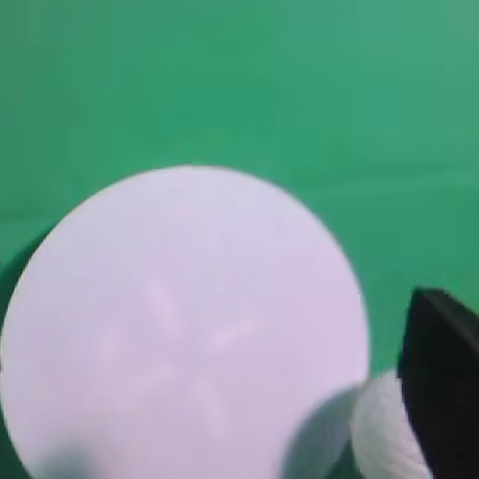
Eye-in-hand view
Prompt: How far in front of the end effector tip, along its axis, is the white plate at [182, 334], in centimeters?
Response: 7.0

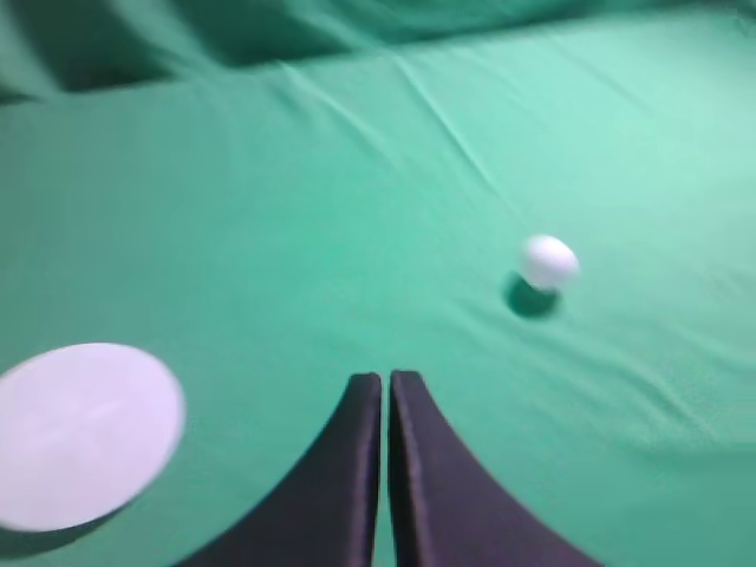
Prompt: How far in front of the end effector tip, along its axis, is the white plate at [83, 430], in centimeters?
Response: 18.5

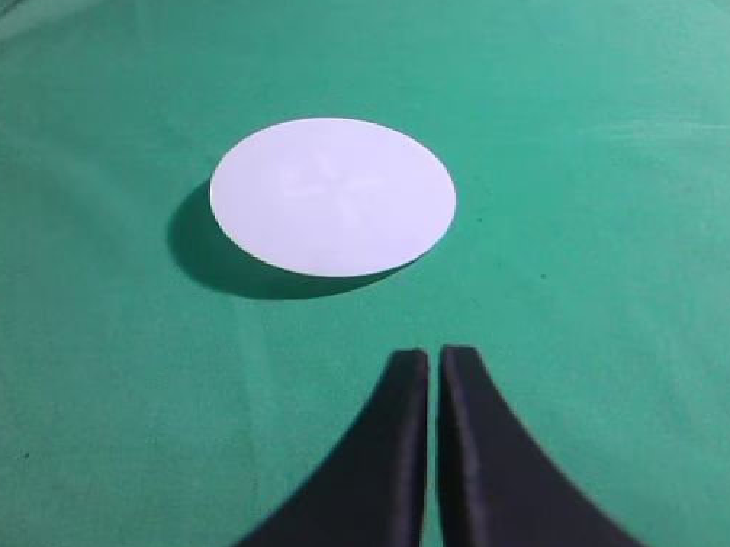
Prompt: How far in front of the end effector tip, along its axis, is the round white plate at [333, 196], in centimeters?
Response: 22.3

